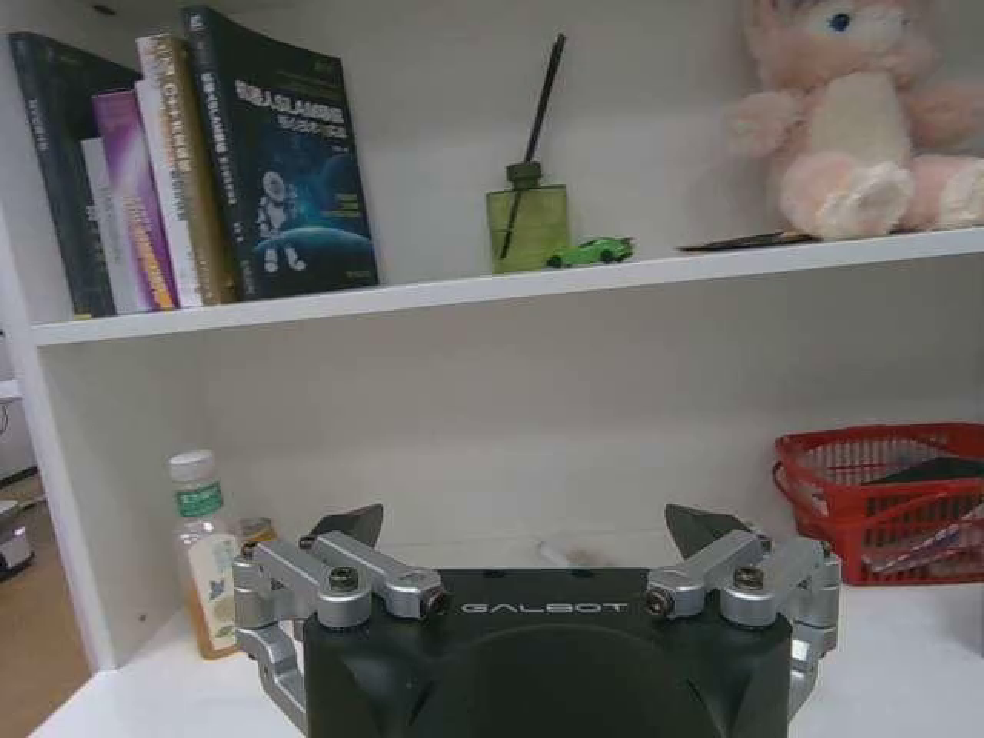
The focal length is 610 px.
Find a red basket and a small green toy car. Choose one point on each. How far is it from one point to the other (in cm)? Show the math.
Red basket: at (907, 534), depth ≈ 56.9 cm
Small green toy car: at (603, 249), depth ≈ 53.5 cm
Offset across the image ≈ 39.4 cm
Depth offset = 56.9 - 53.5 = 3.4 cm
Total distance = √(offset across the image² + depth offset²) = √(39.4² + 3.4²) = 39.5 cm
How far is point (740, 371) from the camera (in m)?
0.713
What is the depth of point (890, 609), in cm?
55.3
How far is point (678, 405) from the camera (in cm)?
72.6
